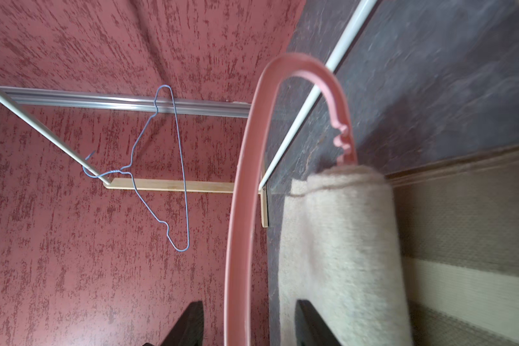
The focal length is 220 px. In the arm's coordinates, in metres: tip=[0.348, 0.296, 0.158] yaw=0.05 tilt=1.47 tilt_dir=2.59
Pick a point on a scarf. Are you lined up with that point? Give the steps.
Scarf: pixel (343, 252)
Where the gripper would land if it went straight down: (247, 314)
Offset right in the image ≈ -0.058 m (measured parallel to the ground, though from here the point appears right of the landing spot)
Offset up in the image ≈ 0.016 m
Image right, in the arm's axes = (cos(yaw), sin(yaw)) = (cos(0.05), sin(0.05)) = (0.999, 0.050)
Image up, in the arm's axes = (-sin(yaw), cos(yaw)) = (-0.050, 0.999)
Move = offset right × image right + offset up × image up = -0.058 × (0.999, 0.050) + 0.016 × (-0.050, 0.999) = (-0.059, 0.013) m
Target = tip + move = (0.348, 0.296) + (-0.059, 0.013) = (0.289, 0.309) m
Length of the move = √((-0.059)² + 0.013²) = 0.060 m
Lined up (within 0.02 m)? 0.060 ≥ 0.02, so no
